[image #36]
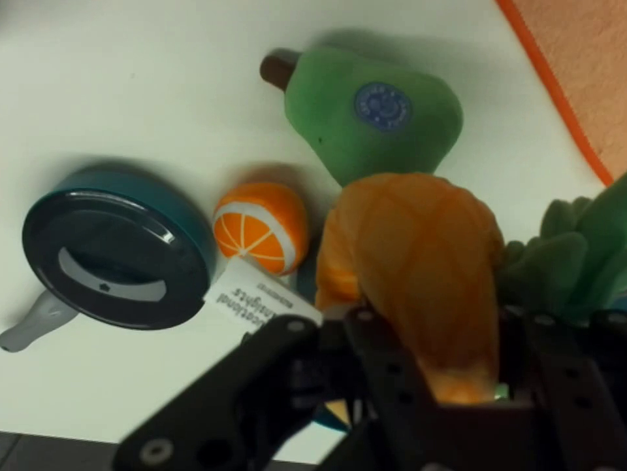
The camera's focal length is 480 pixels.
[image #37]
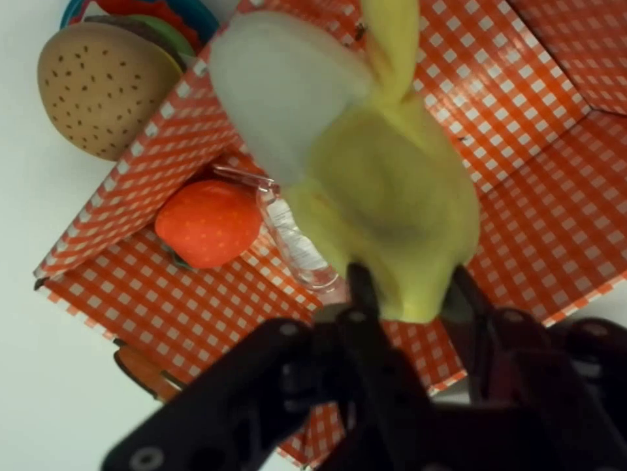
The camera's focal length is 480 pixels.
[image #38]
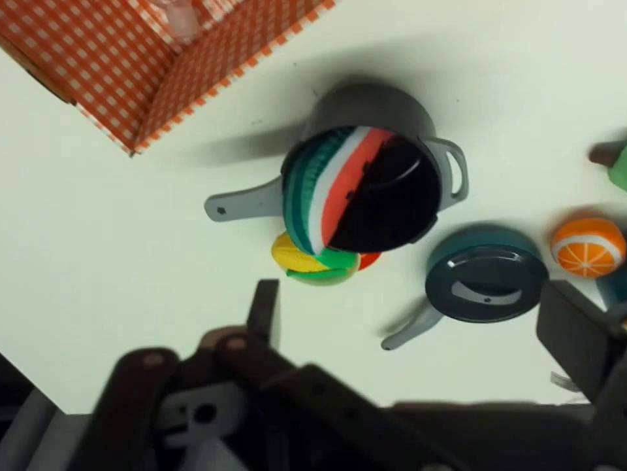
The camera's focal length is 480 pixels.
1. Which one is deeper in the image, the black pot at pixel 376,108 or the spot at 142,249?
the spot at 142,249
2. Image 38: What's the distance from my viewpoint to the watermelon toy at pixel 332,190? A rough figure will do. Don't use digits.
three hundred twenty-six millimetres
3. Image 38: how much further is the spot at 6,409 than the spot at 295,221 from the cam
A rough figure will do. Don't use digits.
one thousand eight hundred ninety millimetres
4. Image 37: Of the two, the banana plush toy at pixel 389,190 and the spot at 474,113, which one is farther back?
the spot at 474,113
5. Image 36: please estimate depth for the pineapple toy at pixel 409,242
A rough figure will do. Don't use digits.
one hundred thirty-eight millimetres
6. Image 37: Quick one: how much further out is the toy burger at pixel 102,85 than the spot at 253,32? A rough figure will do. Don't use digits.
sixty-six millimetres
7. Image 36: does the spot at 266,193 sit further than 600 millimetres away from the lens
no
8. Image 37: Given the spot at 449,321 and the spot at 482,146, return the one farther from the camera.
the spot at 482,146
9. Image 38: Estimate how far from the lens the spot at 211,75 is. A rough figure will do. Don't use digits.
two hundred ninety-five millimetres
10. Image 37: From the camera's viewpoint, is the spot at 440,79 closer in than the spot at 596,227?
no
